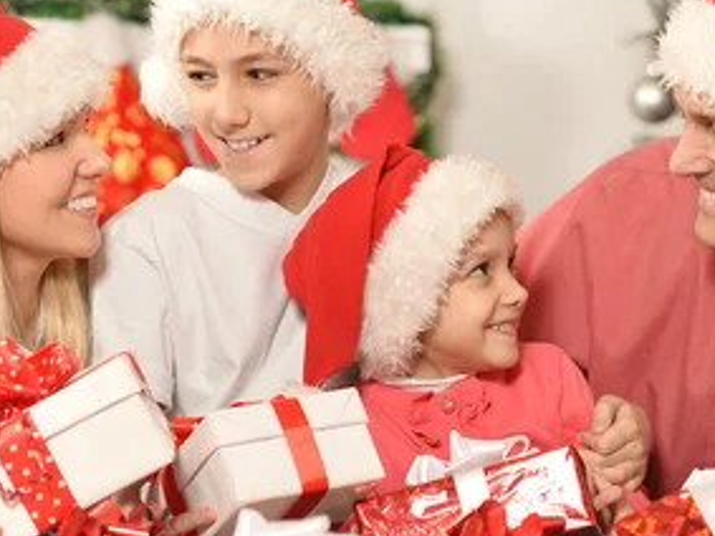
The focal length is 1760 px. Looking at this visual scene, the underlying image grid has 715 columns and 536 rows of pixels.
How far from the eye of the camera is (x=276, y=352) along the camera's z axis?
2604 mm

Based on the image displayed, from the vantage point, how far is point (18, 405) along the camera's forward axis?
2.02 m

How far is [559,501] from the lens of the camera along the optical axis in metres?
2.04

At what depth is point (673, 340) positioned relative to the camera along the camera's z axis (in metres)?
2.62

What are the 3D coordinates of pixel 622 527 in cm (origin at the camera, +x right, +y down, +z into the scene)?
(28, 27, 185)

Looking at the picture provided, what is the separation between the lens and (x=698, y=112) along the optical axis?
2398 mm

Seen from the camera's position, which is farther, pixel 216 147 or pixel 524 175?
pixel 524 175

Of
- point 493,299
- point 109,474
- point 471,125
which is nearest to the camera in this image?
point 109,474

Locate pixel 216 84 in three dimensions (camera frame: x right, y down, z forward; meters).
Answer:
(-0.21, -0.27, 2.62)

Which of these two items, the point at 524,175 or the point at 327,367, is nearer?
the point at 327,367

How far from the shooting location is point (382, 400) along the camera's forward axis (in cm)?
245

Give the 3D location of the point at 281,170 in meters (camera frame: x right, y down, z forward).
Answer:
(-0.11, -0.14, 2.62)

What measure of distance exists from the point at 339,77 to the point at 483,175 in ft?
1.09

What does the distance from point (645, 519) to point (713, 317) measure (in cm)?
80

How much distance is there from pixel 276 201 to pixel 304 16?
0.28 m

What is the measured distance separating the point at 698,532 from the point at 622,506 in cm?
43

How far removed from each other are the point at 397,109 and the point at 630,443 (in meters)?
2.19

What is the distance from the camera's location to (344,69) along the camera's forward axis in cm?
271

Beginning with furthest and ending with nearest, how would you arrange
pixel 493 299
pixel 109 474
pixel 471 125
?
pixel 471 125 > pixel 493 299 > pixel 109 474

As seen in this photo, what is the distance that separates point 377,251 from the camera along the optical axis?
247 centimetres

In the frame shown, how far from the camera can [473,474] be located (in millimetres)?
2084

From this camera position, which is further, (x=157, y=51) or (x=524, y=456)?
(x=157, y=51)

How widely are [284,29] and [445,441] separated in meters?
0.68
